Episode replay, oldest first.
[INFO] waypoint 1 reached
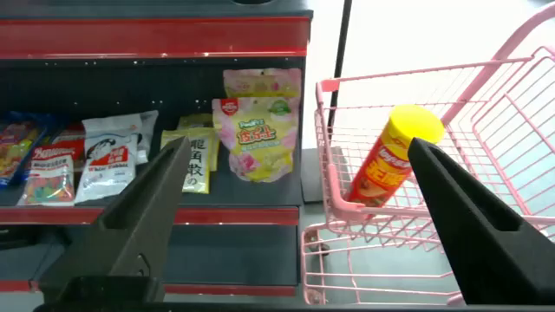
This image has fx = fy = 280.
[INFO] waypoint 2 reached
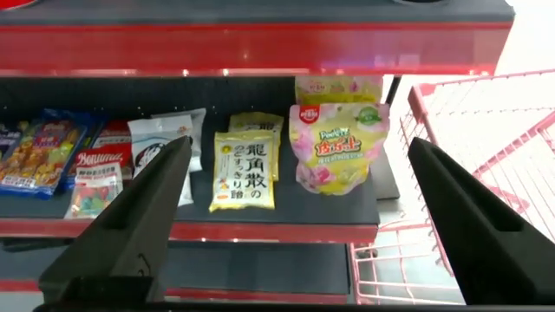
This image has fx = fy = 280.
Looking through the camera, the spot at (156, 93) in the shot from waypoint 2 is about 67.7 cm away.
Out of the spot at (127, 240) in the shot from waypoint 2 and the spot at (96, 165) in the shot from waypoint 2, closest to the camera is the spot at (127, 240) in the shot from waypoint 2.
